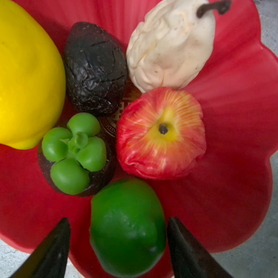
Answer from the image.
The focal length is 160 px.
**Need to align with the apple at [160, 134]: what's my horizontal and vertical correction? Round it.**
0.03 meters to the right, 0.04 meters up.

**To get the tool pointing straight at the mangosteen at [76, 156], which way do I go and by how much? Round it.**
0.03 meters to the left, 0.03 meters up.

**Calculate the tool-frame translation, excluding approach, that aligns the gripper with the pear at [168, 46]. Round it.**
0.03 meters to the right, 0.09 meters up.

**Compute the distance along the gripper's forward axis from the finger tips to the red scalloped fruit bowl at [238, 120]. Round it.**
0.07 meters.

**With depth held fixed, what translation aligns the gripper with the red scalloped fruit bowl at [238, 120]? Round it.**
0.11 meters to the right, 0.04 meters up.

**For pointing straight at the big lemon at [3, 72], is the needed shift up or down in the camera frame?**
Up.

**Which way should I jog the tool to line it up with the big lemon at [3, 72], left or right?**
Left.

